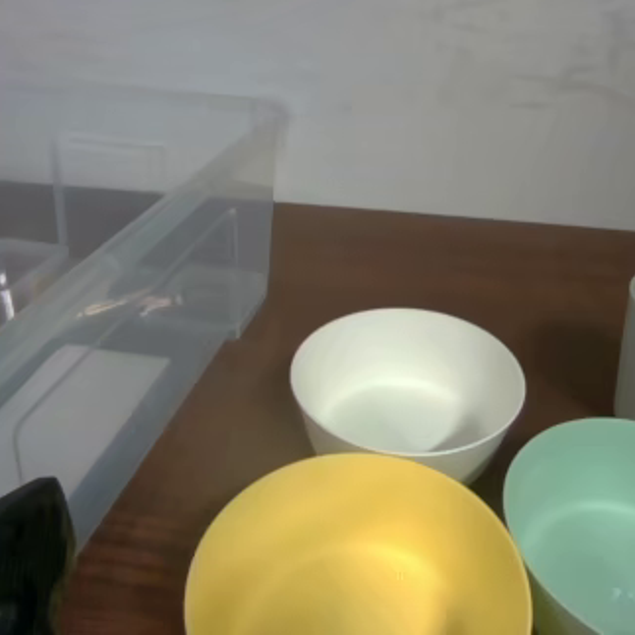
how far is the white bowl at (407, 380) in front of gripper along the direction its pointing
A. 24.9 cm
B. 11.4 cm
A
Sideways, where's the white bowl at (407, 380) compared to the fingertips, in centimeters?
right: 1.6 cm
For alignment with the yellow bowl at (354, 547), is a left correction of the hand required?
A. Yes
B. No
A
